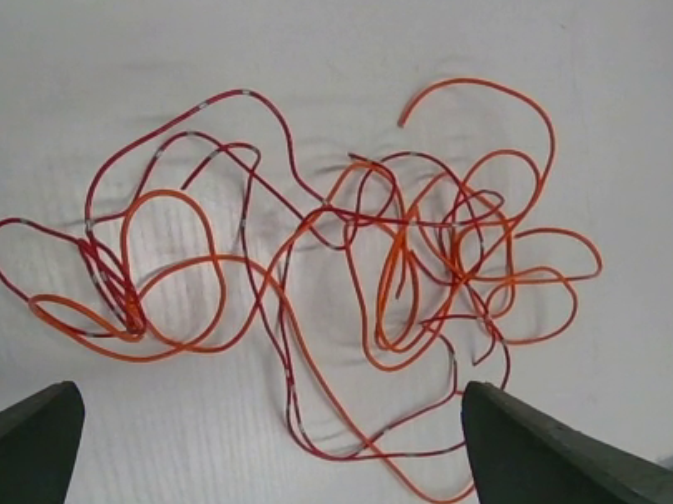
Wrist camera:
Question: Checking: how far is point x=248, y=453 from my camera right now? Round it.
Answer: 24 cm or so.

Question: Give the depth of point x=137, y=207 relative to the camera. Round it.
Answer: About 22 cm.

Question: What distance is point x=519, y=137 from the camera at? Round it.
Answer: Somewhere near 31 cm.

